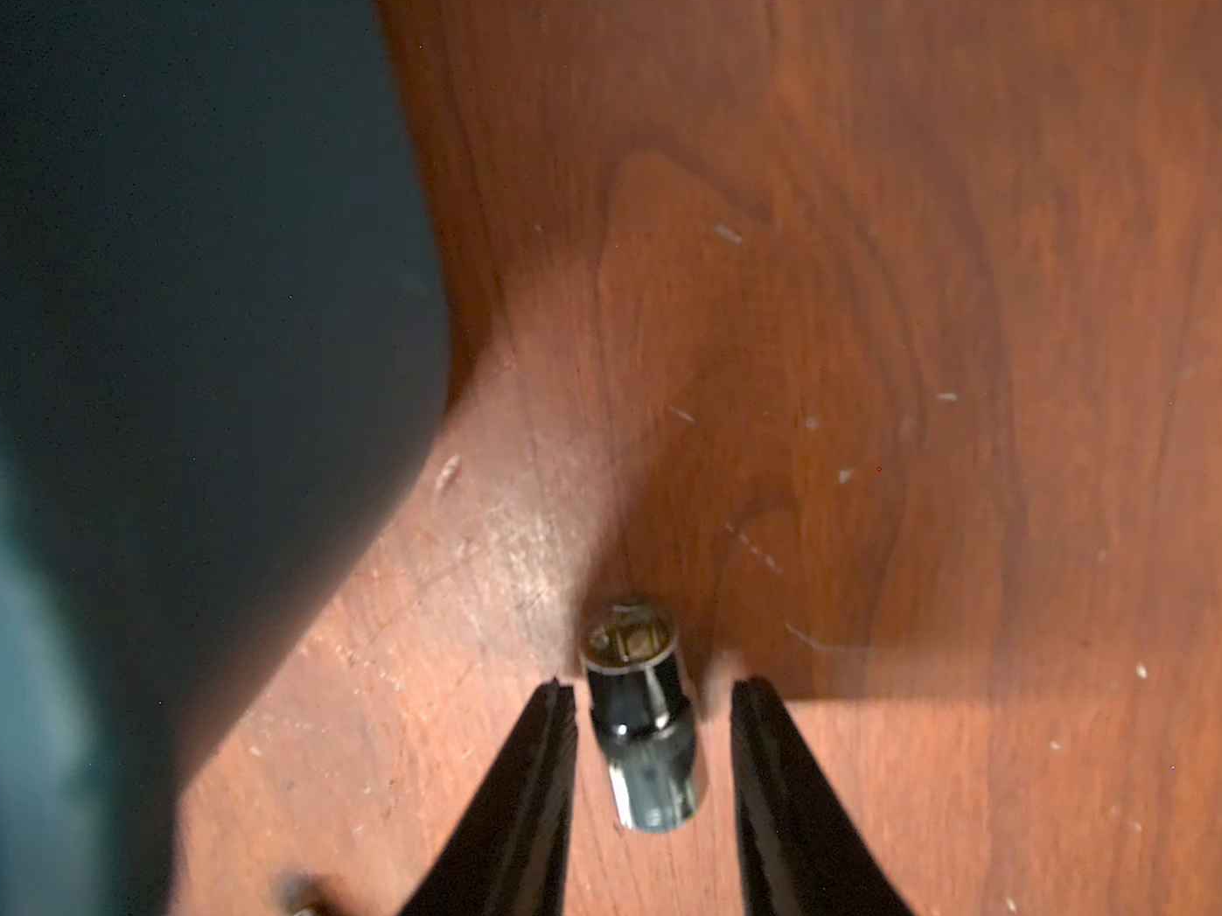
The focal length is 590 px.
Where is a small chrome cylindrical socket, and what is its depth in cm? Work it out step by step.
Pixel: (630, 649)
Edge pixels: (591, 724), (693, 707)
Size in pixels = √((693 - 591)² + (724 - 707)²) = 103 px
Real size ≈ 1.6 cm
Distance from the camera = focal length · real size / size in pixels = 590 · 1.6 / 103 = 9.2 cm
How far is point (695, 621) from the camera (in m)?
0.095
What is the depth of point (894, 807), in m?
0.104
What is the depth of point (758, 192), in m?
0.076
